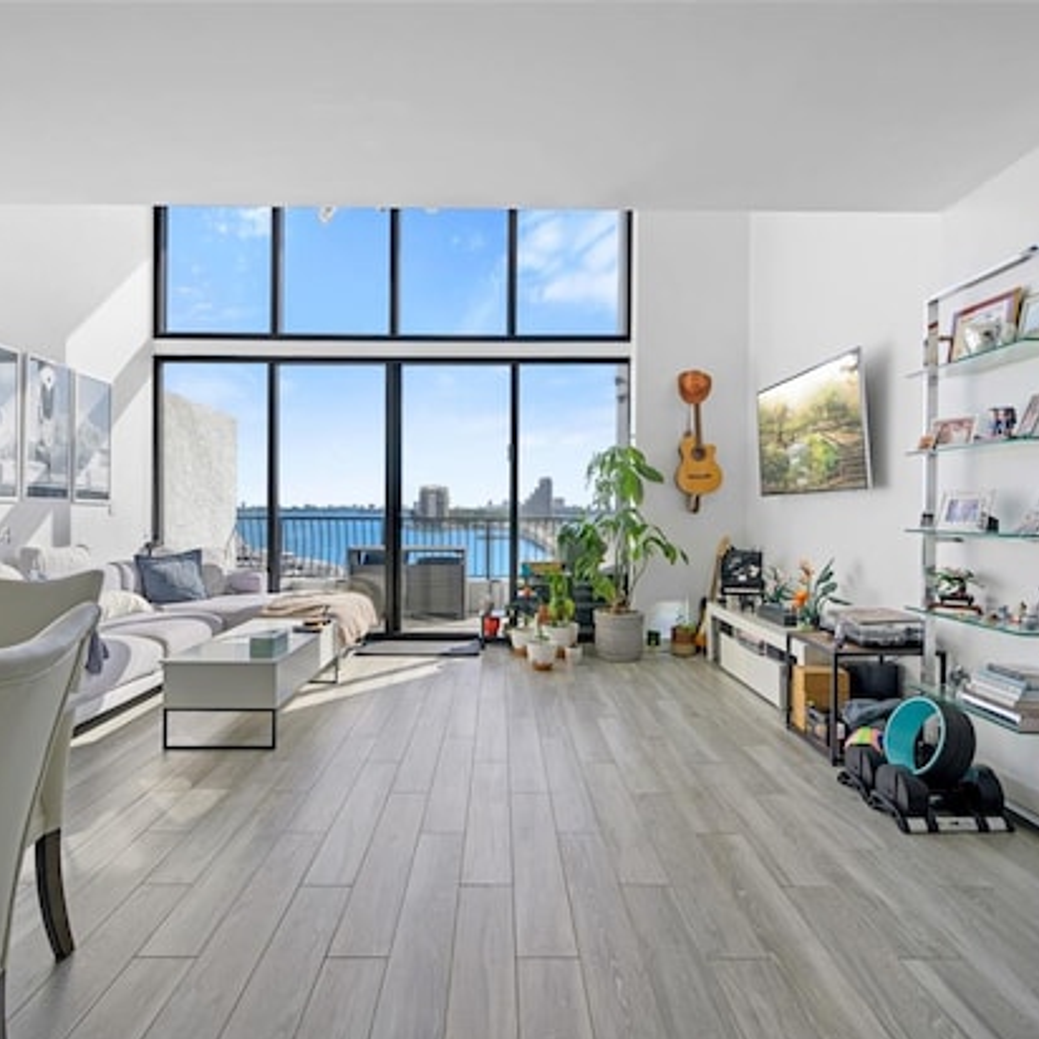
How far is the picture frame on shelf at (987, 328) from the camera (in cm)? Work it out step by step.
Edges: (949, 360), (1026, 291)
Physical span ≈ 40.3 cm
Apparent span = √((1026 - 949)² + (360 - 291)²) = 103 px
Focal length ≈ 800 px
Depth = focal length × physical span / apparent span = 800 × 40.3 / 103 = 313.0 cm
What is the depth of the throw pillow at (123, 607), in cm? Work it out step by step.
Edges: (101, 614), (152, 606)
Physical span ≈ 33.8 cm
Apparent span = √((152 - 101)² + (614 - 606)²) = 52 px
Depth = focal length × physical span / apparent span = 800 × 33.8 / 52 = 520.0 cm
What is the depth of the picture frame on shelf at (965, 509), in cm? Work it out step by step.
Edges: (941, 513), (993, 513)
Physical span ≈ 21.3 cm
Apparent span = 993 - 941 = 52 px
Depth = focal length × physical span / apparent span = 800 × 21.3 / 52 = 327.7 cm
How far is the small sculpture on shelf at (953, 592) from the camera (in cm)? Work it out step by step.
Edges: (928, 585), (978, 585)
Physical span ≈ 20.6 cm
Apparent span = 978 - 928 = 50 px
Depth = focal length × physical span / apparent span = 800 × 20.6 / 50 = 329.6 cm
